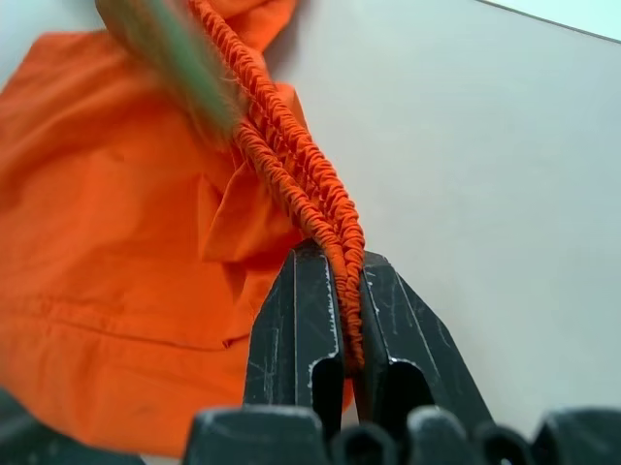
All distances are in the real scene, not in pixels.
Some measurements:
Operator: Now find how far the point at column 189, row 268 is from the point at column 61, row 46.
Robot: 18.5 cm
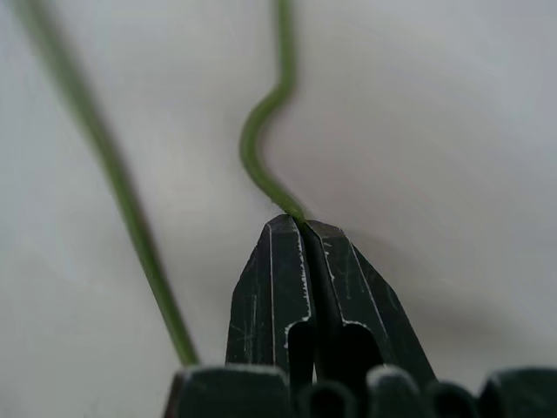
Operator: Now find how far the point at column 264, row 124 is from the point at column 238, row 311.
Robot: 6.1 cm
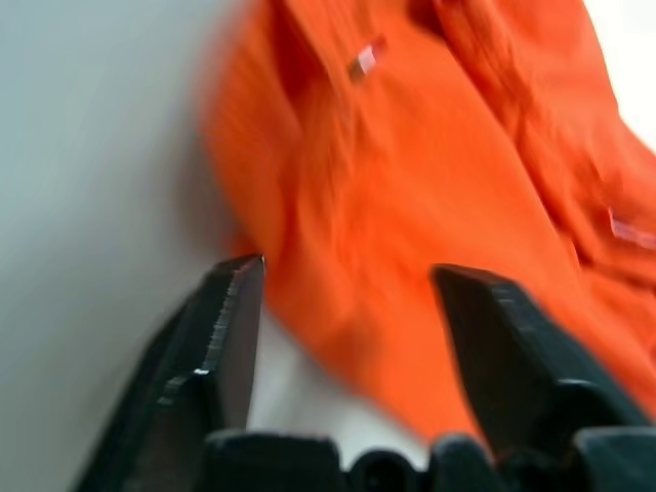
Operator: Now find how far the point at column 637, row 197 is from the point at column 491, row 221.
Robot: 10.2 cm
